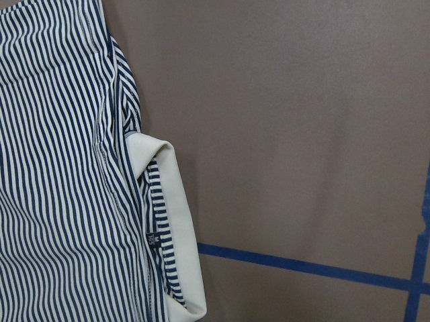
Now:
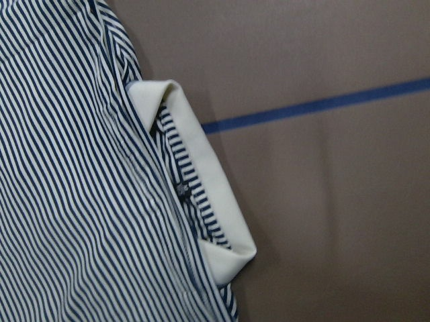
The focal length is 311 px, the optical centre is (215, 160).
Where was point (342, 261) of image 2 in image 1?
out of view
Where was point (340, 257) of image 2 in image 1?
out of view
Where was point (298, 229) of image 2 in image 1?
out of view
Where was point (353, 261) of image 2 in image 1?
out of view
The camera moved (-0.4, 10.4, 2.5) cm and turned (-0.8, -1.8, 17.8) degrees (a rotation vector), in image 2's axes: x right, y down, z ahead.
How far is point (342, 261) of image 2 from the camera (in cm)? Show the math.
Same point in image 1: out of view, so can't triangulate
Depth by eye: about 25.7 cm
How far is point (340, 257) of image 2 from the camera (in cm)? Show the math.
Same point in image 1: out of view, so can't triangulate
Depth by eye: about 25.7 cm
